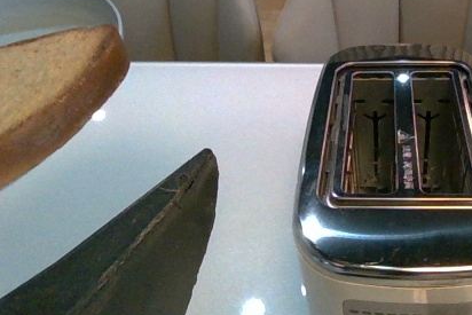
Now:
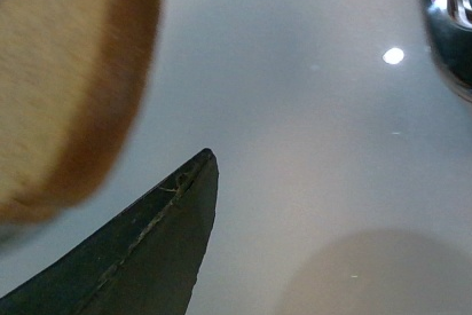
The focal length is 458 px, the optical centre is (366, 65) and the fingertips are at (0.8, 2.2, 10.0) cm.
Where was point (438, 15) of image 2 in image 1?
[308, 192]
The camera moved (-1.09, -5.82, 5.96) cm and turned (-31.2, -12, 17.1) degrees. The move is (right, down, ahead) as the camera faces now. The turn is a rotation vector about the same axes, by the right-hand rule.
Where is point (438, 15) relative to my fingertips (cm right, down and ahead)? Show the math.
Same point in image 1: (308, 192)
Lens distortion: small
Without the rotation = (308, 192) rotated by (31.2, 12, -17.1) degrees = (407, -64)
Shift in y = -64 - 15 = -79 px
Pixels from centre = -64 - 65 = -129 px
Depth = (focal length * move down - pixels from centre * move ahead) / shift = (458 * (-5.82) - (-129) * 5.96) / (-79) = (-2665.56 - (-768.84)) / (-79) = -1896.72 / (-79) = 24.0 cm
Right of the camera = (x - centre x) * depth / focal length = (438 - 366) * 24.0 / 458 = 3.8 cm
Down from the camera = (y - centre y) * depth / focal length = (15 - 65) * 24.0 / 458 = -2.6 cm
Offset = (right, down, depth) - fingertips = (3.8, -2.6, 24.0) - (0.8, 2.2, 10.0) = (3.0, -4.8, 14.0) cm
Would closing now pinch that exact spot? no
